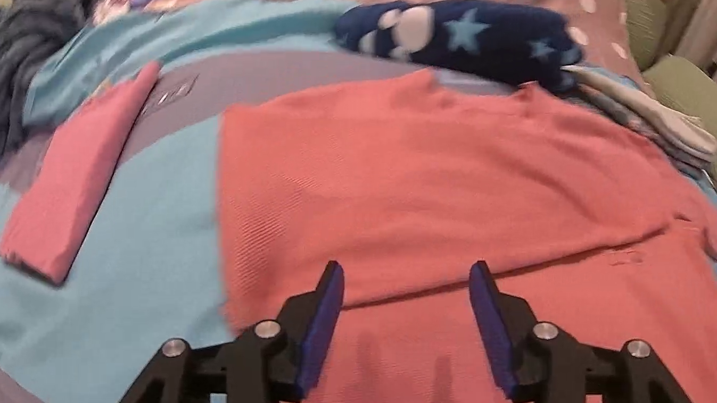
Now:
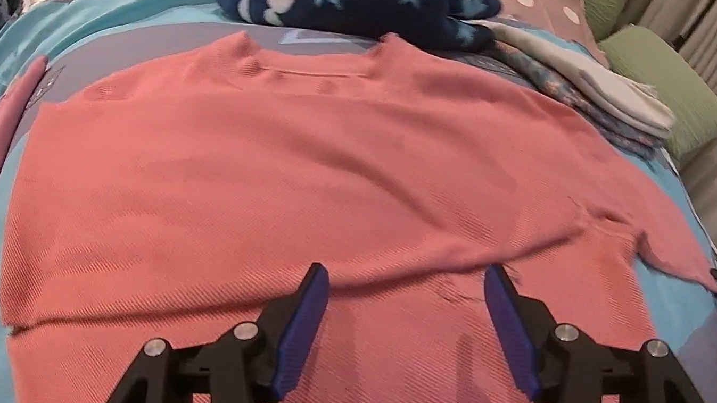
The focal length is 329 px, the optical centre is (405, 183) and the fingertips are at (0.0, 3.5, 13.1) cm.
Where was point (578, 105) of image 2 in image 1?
[652, 137]
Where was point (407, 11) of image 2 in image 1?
[532, 63]
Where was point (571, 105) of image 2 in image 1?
[648, 137]
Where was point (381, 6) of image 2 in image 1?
[514, 57]
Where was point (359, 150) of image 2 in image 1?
[550, 169]
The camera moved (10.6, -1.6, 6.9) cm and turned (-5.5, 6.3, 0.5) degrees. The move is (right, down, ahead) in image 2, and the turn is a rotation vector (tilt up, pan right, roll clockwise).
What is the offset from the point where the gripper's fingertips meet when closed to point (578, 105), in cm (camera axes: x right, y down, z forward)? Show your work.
In image 1: (652, 137)
Lens distortion: too large to triangulate
Depth by eye ≈ 27.9 cm
Right of the camera ≈ 16.8 cm
Down from the camera ≈ -7.6 cm
From the fingertips = (right, down, depth) − fingertips = (16.8, -7.6, 27.9) − (0.0, 3.5, 13.1) = (16.8, -11.1, 14.8) cm
Between the fingers? no
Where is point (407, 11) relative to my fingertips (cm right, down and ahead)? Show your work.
In image 1: (532, 63)
Lens distortion: too large to triangulate
Depth by eye ≈ 25.4 cm
Right of the camera ≈ 0.2 cm
Down from the camera ≈ -14.8 cm
From the fingertips = (right, down, depth) − fingertips = (0.2, -14.8, 25.4) − (0.0, 3.5, 13.1) = (0.2, -18.3, 12.3) cm
Between the fingers? no
